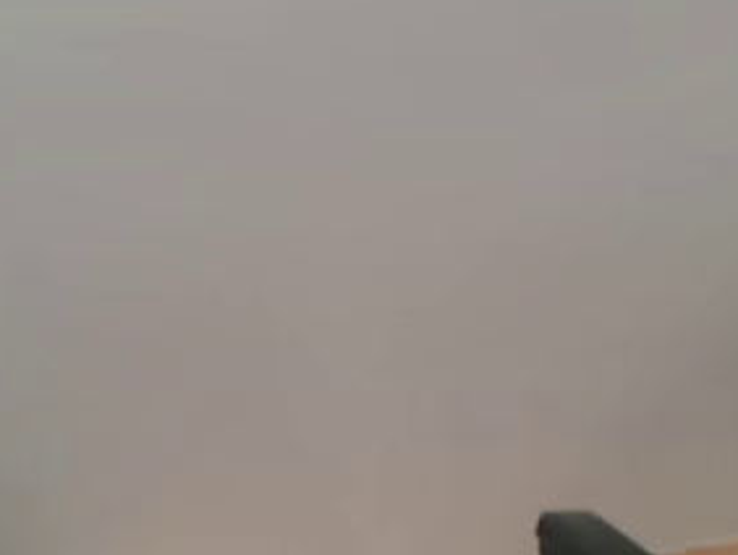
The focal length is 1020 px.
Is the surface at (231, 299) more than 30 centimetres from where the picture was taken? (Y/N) Y
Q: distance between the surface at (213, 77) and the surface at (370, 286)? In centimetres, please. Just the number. 12.4
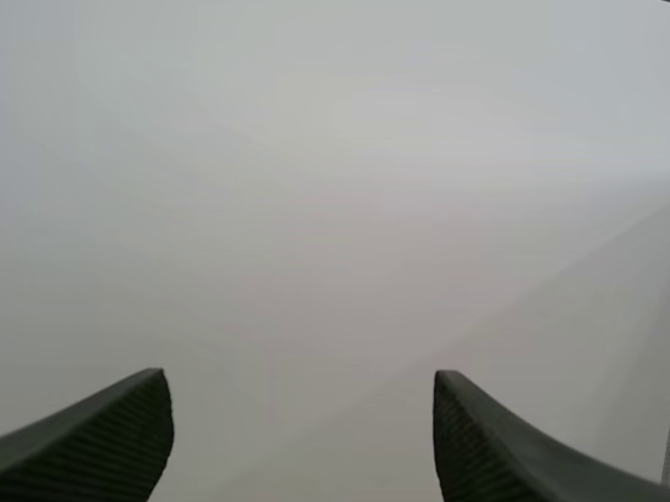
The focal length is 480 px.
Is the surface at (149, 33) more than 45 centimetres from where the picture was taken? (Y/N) N
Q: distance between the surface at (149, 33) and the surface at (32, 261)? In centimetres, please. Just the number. 19.0
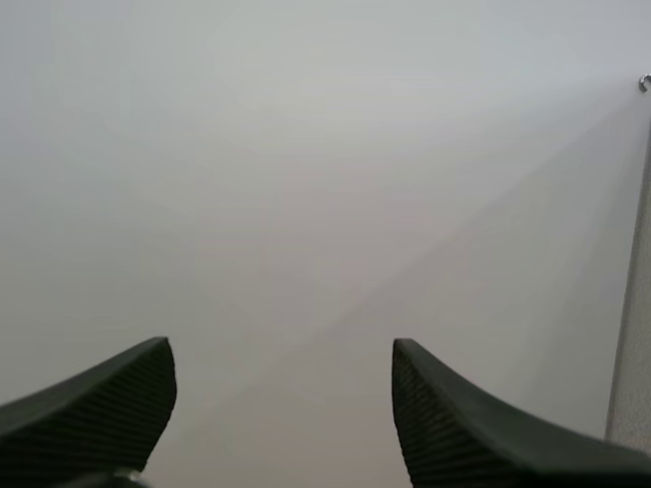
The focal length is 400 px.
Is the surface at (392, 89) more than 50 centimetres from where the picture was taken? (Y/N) N
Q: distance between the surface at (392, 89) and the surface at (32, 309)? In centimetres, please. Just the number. 39.6
